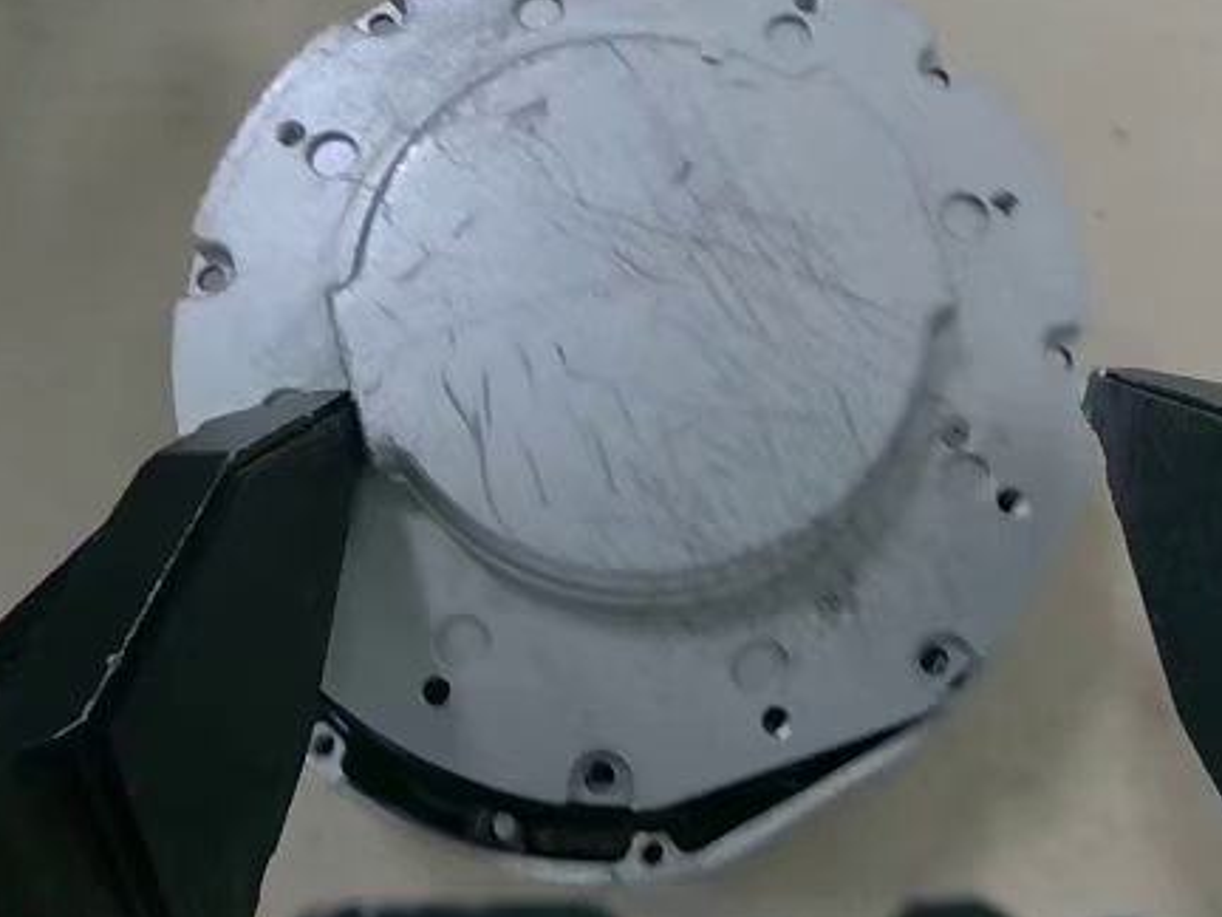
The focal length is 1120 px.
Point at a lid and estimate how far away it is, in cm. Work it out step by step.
Location: (637, 383)
Endpoints: (362, 499), (1060, 210)
Span in pixels = sqrt((1060 - 362)^2 + (499 - 210)^2) = 755 px
True span: about 7.1 cm
Depth = focal length * true span / span in pixels = 1120 * 7.1 / 755 = 10.5 cm
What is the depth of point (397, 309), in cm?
10.2
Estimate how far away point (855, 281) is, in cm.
10.0
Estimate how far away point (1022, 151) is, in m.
0.109
